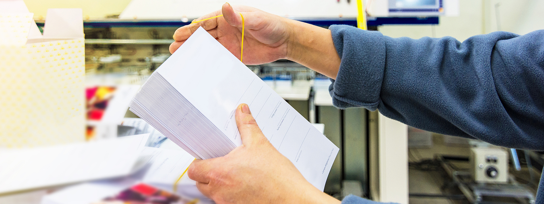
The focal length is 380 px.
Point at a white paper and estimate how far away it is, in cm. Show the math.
Pixel: (222, 99)
Edge pixels: (160, 67), (333, 160)
Size in the image = sqrt((333 - 160)^2 + (160 - 67)^2) = 196 px
Physical size ≈ 24.2 cm
Distance = focal length * physical size / size in the image = 380 * 24.2 / 196 = 46.9 cm
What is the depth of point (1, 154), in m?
0.33
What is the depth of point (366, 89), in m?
0.57
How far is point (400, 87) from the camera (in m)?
0.56
